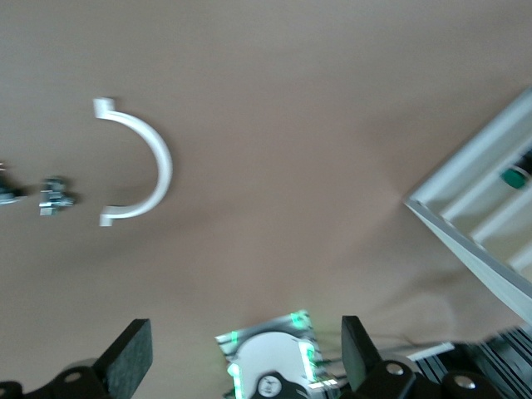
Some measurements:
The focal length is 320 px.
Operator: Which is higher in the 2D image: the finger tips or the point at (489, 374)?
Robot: The finger tips are higher in the 2D image.
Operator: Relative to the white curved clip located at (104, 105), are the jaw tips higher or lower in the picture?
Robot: The jaw tips are lower in the picture.
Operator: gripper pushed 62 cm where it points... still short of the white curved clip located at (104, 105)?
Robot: nope
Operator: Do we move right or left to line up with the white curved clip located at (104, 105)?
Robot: Hmm, left.
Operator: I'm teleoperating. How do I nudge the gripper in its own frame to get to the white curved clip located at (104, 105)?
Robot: It's 21.3 cm to the left, 17.0 cm up and 28.6 cm forward in the gripper's frame.
